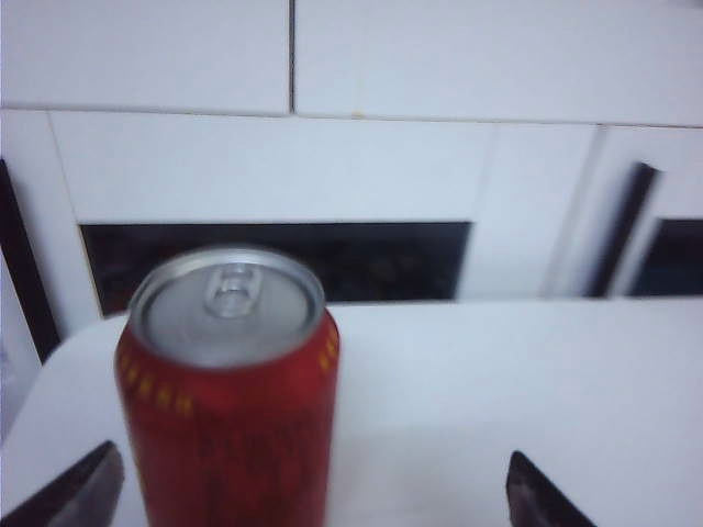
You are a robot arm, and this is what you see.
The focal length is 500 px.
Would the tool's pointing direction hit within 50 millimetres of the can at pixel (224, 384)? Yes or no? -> yes
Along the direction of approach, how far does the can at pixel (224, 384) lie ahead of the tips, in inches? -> Approx. 0.9 inches.
